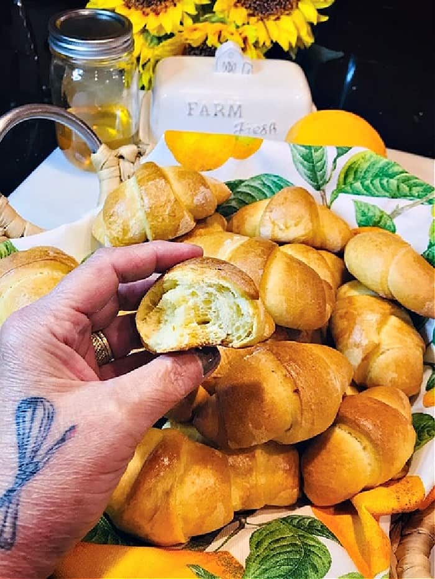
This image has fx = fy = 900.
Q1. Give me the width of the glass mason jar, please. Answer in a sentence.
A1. A gripper closing on the glass mason jar needs an opening of about 0.071 meters.

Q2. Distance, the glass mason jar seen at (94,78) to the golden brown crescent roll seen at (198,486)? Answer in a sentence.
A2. The golden brown crescent roll seen at (198,486) lies at a distance from the glass mason jar seen at (94,78) of about 0.409 meters.

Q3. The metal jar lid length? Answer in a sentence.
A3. Judging from the image, the metal jar lid is about 0.068 meters long.

